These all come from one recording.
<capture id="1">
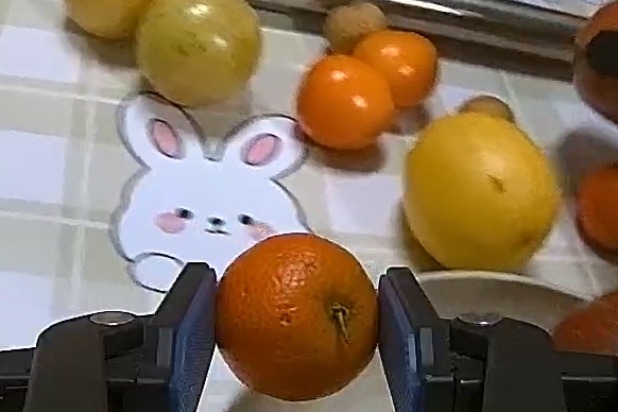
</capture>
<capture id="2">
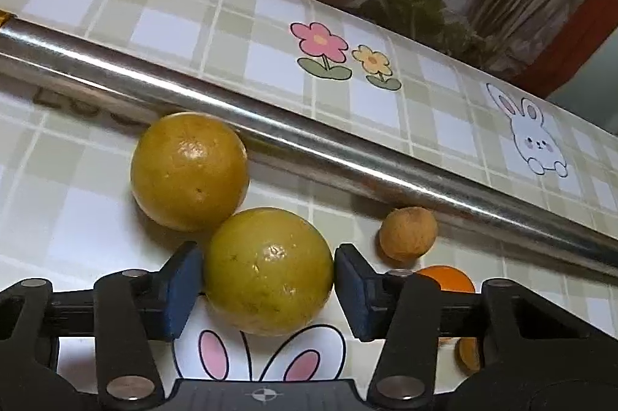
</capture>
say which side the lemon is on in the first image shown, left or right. Right.
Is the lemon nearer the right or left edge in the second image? Left.
